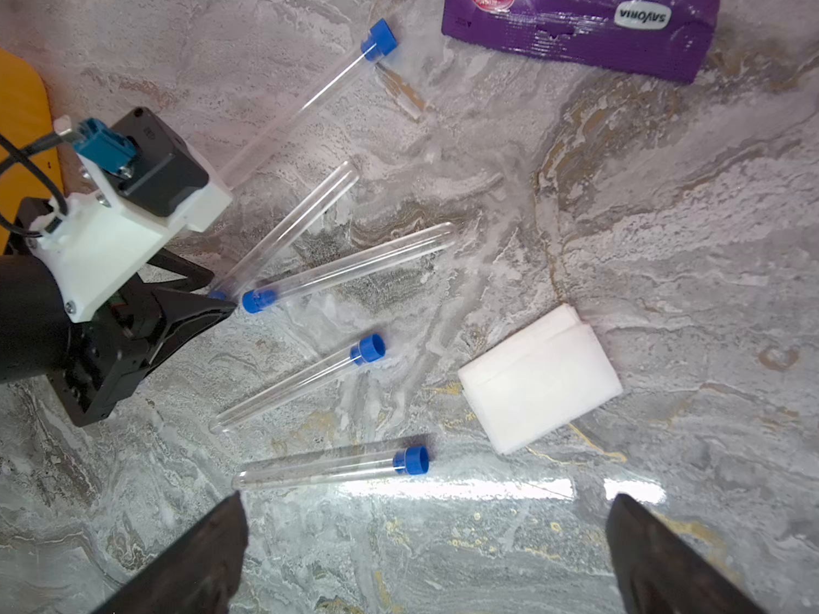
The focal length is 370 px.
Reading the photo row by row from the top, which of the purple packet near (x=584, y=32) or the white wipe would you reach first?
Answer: The purple packet.
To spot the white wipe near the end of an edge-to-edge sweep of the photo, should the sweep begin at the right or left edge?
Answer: Left.
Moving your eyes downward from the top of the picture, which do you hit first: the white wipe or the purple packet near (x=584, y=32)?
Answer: The purple packet.
